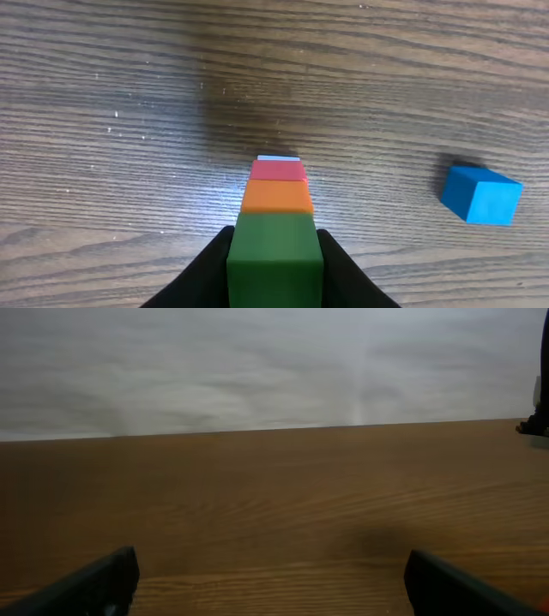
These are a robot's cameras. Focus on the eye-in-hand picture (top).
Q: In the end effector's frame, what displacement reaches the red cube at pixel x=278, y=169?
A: right: 0.001 m / up: 0.007 m / forward: 0.039 m
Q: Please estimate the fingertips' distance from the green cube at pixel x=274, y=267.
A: about 0.027 m
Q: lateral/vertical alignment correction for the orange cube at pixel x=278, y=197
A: right: 0.001 m / up: 0.011 m
